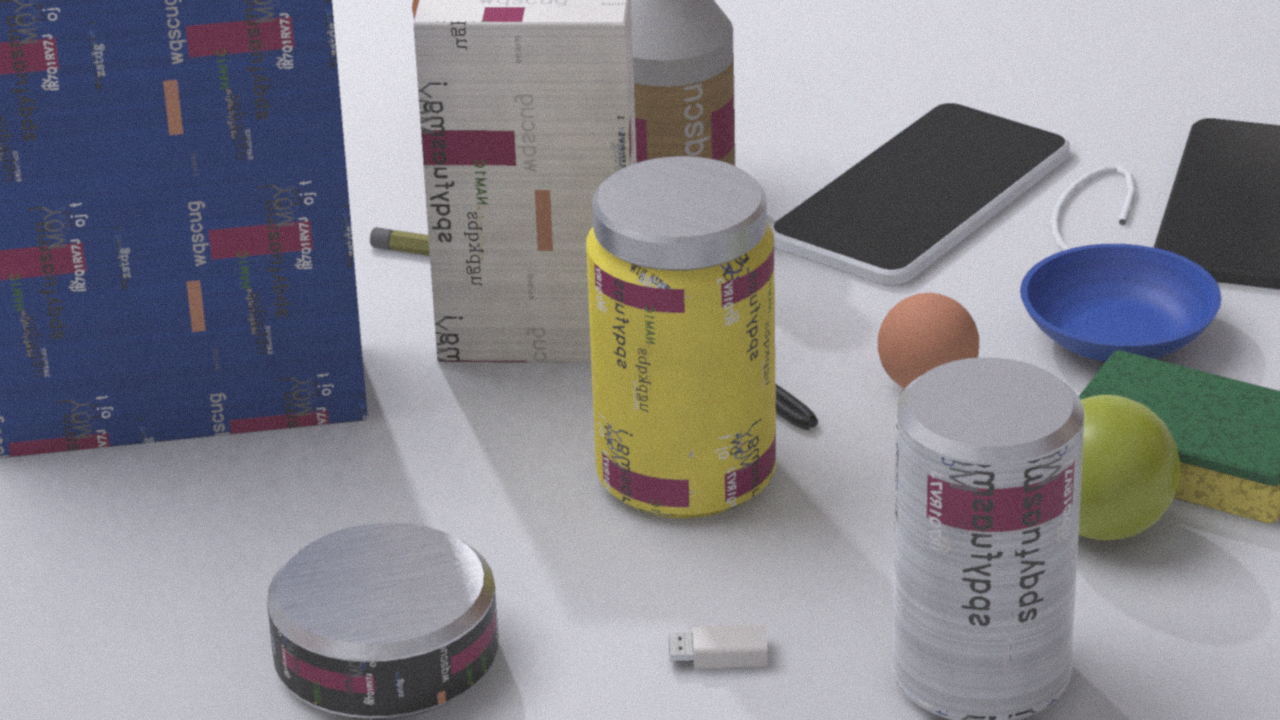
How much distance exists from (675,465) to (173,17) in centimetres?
26.2

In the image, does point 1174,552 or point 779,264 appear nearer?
point 1174,552

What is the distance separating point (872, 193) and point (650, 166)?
0.248 m

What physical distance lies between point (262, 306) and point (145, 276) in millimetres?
49

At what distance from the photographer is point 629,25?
1.379m

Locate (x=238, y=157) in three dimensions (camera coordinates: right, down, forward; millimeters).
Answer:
(-160, -80, 1332)

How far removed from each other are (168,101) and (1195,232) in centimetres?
47.6

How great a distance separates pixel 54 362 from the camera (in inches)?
53.88

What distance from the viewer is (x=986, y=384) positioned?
1.190 metres

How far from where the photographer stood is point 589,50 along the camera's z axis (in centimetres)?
135.9

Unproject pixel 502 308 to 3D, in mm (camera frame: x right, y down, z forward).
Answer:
(-59, -22, 1427)

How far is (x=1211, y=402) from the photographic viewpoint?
1.355 m

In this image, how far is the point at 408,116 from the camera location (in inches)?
64.44

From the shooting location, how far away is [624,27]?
4.437 feet

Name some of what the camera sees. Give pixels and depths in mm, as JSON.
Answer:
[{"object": "plug", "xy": [721, 646], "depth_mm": 1251}, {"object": "ball", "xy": [925, 336], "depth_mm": 1384}]

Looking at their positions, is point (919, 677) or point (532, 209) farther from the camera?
point (532, 209)

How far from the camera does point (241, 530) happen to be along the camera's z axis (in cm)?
134.0
